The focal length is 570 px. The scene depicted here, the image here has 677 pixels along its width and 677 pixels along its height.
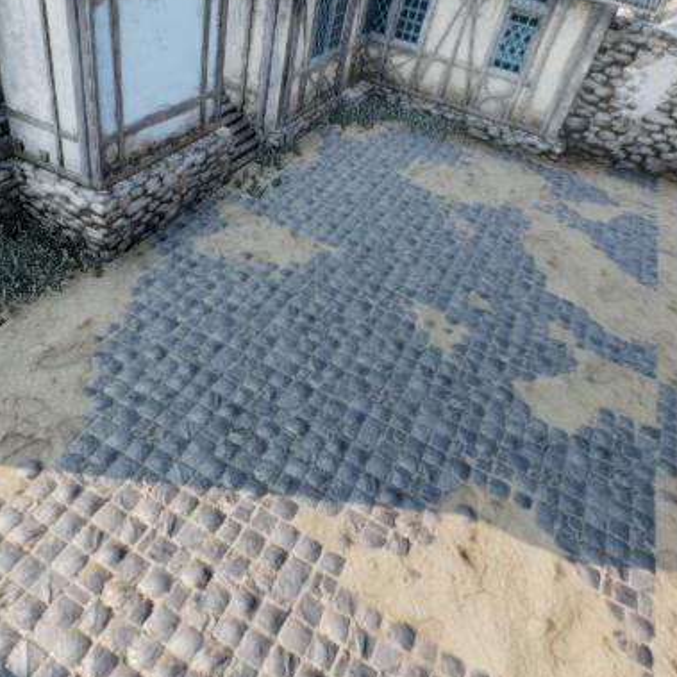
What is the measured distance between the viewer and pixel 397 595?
5.42m

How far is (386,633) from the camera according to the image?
16.9 ft

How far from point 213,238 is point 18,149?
306 cm

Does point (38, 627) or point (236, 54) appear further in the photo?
point (236, 54)

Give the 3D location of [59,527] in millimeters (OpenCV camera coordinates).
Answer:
(-2584, 1740, 5113)

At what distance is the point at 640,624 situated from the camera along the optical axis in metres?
5.79

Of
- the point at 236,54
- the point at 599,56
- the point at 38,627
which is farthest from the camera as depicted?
the point at 599,56

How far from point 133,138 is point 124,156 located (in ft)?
0.98

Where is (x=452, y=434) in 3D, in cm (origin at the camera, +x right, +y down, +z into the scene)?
(131, 113, 700)

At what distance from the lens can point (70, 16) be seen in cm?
606

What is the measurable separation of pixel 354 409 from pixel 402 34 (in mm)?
10751

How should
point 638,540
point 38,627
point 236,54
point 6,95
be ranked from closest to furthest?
point 38,627
point 638,540
point 6,95
point 236,54

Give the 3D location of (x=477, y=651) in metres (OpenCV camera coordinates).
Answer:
(1.17, 2.70, 5.24)

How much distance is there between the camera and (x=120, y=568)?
16.4 ft

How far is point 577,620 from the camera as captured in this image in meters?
5.66

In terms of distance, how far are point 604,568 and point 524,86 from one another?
11.1 m

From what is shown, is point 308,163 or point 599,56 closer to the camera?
point 308,163

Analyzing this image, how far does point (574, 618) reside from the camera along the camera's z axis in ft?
18.6

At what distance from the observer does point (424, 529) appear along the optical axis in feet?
19.6

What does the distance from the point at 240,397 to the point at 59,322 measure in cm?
254

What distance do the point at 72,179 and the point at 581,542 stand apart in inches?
300

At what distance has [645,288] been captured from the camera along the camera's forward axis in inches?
410

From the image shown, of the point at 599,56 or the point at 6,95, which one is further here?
the point at 599,56
